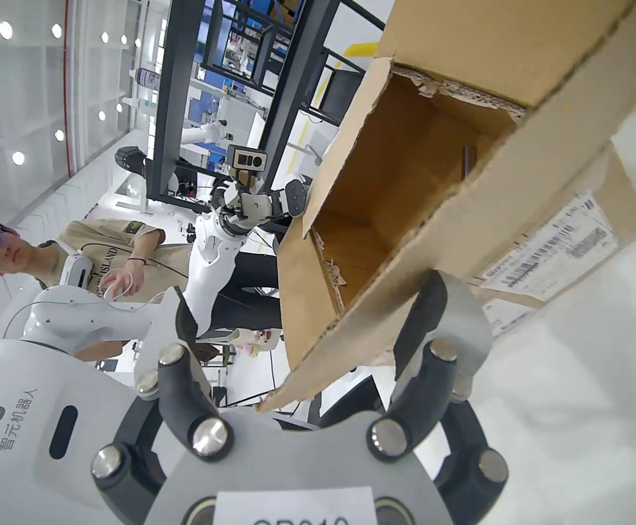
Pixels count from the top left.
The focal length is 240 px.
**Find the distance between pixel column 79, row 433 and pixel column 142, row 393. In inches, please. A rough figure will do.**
That's roughly 15 in.

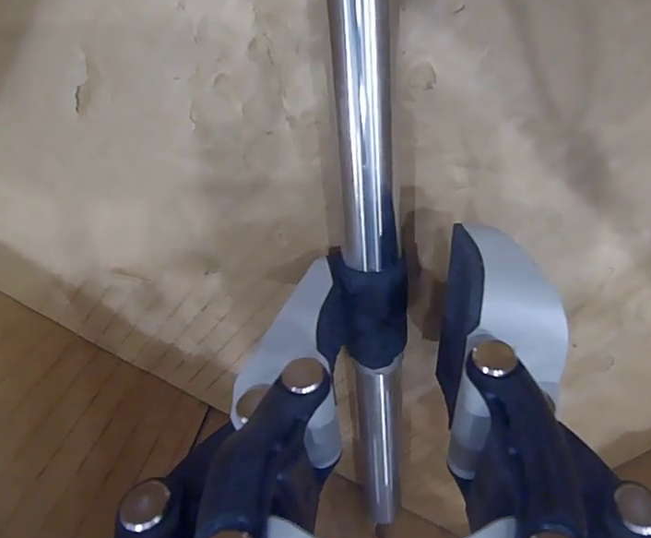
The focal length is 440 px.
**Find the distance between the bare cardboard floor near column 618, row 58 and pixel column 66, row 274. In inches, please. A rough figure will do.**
That's roughly 7 in.

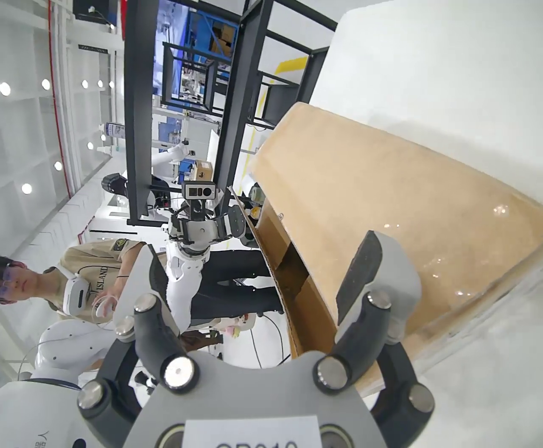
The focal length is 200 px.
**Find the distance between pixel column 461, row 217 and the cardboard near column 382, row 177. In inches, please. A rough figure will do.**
That's roughly 2 in.

